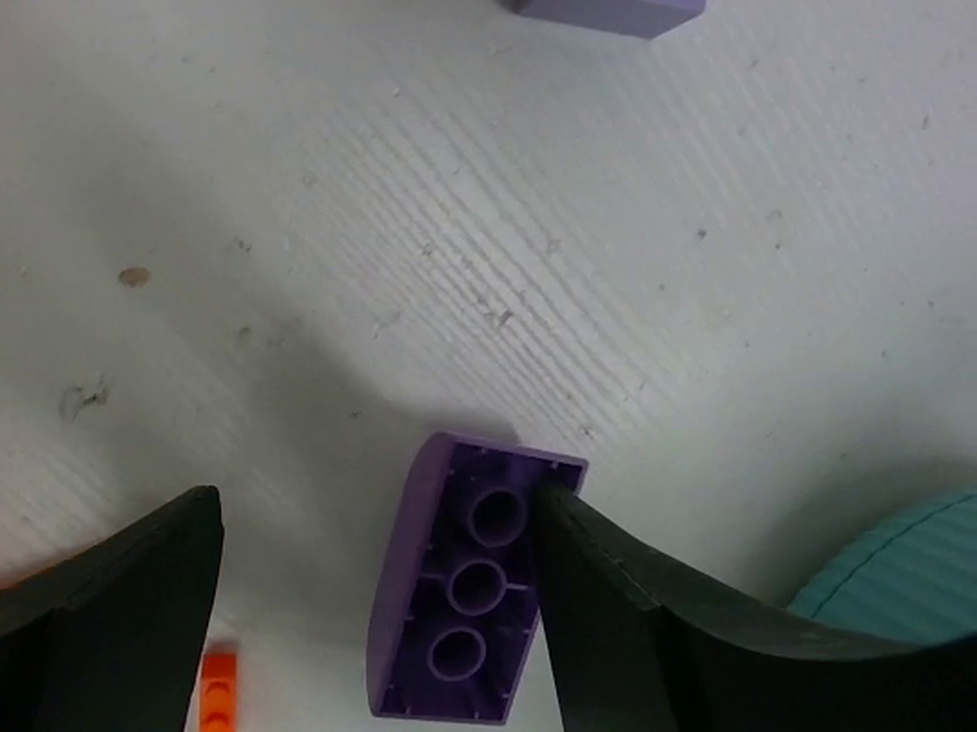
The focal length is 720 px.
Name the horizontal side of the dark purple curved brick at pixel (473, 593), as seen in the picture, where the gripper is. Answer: Left
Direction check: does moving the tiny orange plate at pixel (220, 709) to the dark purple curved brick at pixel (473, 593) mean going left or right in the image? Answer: Right
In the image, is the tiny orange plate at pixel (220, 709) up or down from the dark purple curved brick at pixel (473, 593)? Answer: Down
